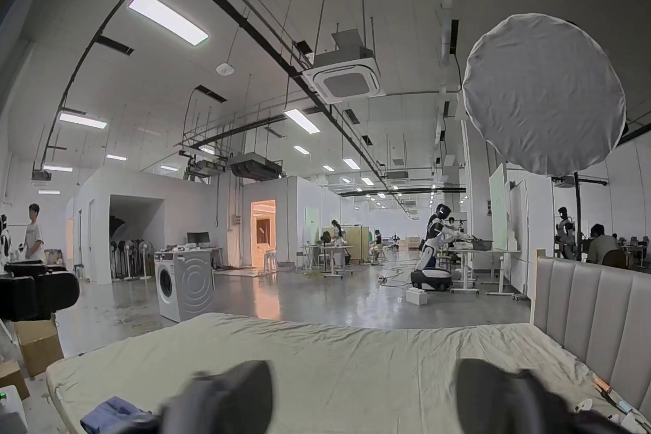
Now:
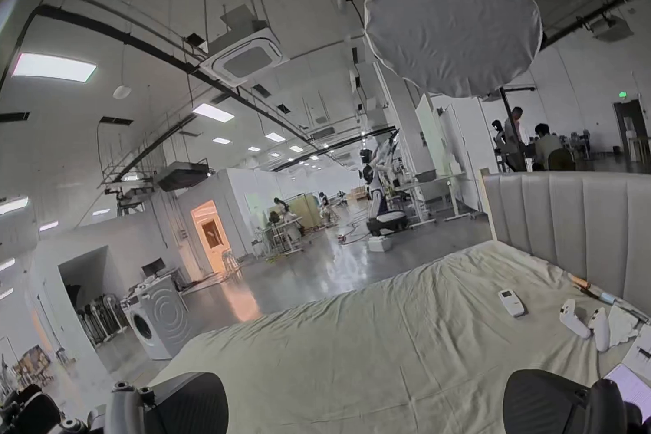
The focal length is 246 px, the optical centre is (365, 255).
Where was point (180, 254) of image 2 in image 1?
[227, 236]
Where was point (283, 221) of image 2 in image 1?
[333, 243]
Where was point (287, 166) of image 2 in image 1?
[354, 195]
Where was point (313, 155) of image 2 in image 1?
[381, 193]
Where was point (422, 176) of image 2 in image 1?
[478, 244]
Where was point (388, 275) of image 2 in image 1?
[416, 327]
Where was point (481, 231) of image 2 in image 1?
[519, 314]
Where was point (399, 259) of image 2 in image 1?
[431, 317]
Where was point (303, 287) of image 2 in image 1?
[329, 311]
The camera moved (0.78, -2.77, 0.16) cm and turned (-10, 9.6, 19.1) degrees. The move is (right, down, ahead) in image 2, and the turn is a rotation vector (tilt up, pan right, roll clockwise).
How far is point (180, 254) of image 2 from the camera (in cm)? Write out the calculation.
In image 1: (227, 236)
Lens distortion: too large to triangulate
Depth by eye ~ 620.7 cm
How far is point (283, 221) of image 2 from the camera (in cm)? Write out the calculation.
In image 1: (333, 243)
Lens distortion: small
Without the rotation = (333, 243) rotated by (10, -9.6, -19.1) degrees = (280, 218)
Shift in x = 280 - 283 = -3 px, too small to triangulate
Depth by eye ~ 646.1 cm
